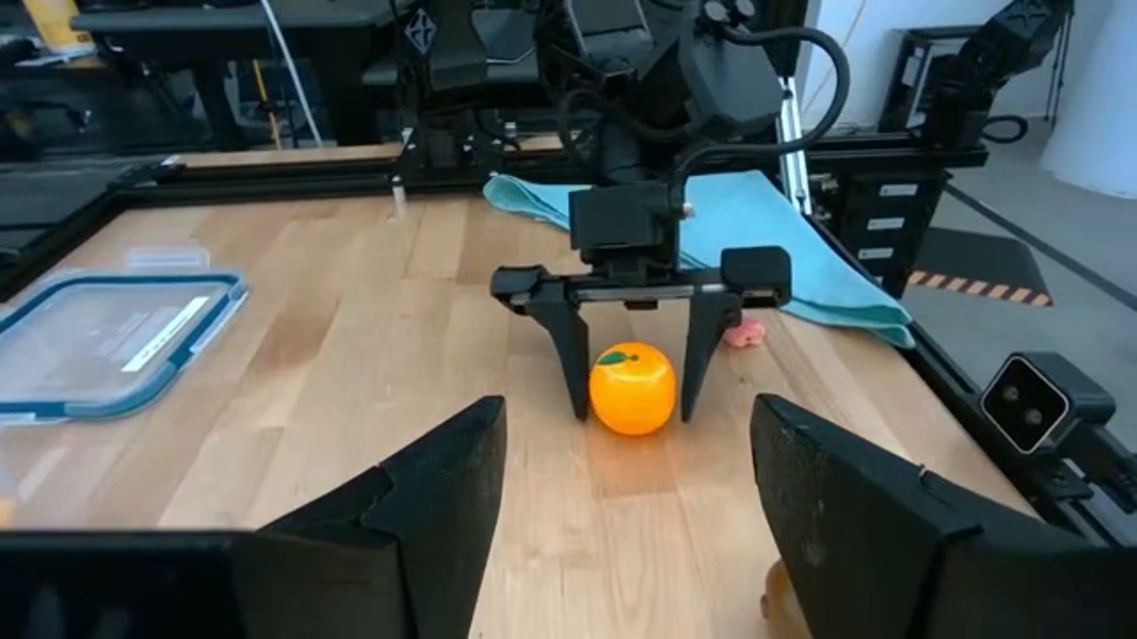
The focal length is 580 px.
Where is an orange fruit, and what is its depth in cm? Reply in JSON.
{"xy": [633, 373], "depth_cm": 33.0}
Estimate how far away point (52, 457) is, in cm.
34.4
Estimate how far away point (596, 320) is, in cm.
45.0
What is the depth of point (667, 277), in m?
0.356
